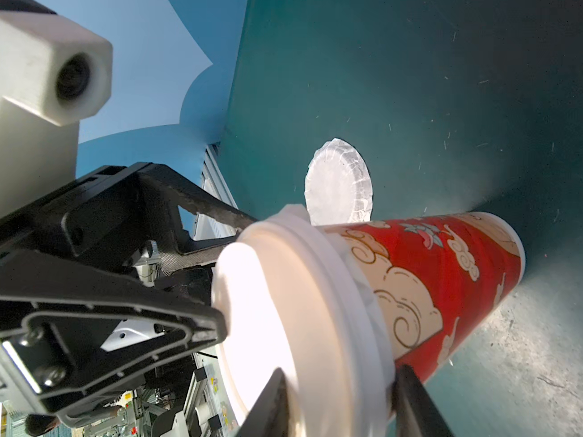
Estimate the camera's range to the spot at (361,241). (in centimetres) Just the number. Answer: 10.7
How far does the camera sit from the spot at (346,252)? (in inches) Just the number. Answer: 3.7
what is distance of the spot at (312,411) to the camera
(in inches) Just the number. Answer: 3.1
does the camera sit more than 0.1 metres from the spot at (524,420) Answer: yes
